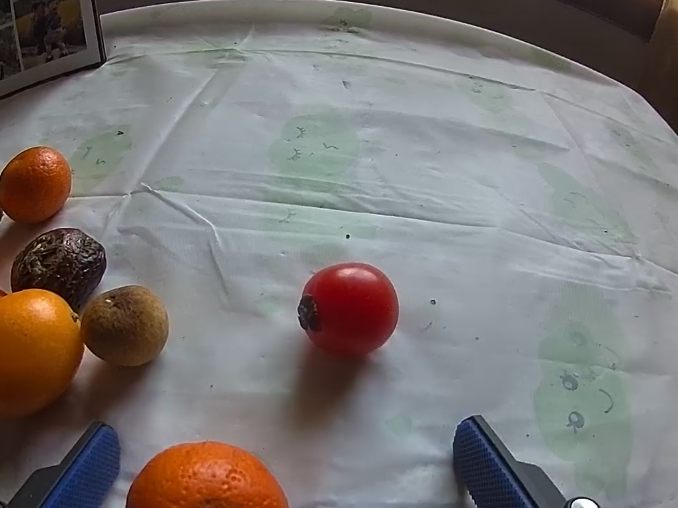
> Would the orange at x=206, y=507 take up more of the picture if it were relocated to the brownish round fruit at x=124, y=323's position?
no
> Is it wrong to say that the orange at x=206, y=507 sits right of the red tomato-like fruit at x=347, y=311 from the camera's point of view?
yes
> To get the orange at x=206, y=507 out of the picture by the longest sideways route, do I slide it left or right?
right
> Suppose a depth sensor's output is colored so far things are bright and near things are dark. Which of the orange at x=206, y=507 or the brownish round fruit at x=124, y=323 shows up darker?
the orange
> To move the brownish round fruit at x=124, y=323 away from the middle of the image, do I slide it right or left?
left
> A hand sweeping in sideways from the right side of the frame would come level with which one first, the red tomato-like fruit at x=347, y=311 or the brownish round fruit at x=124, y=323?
the red tomato-like fruit
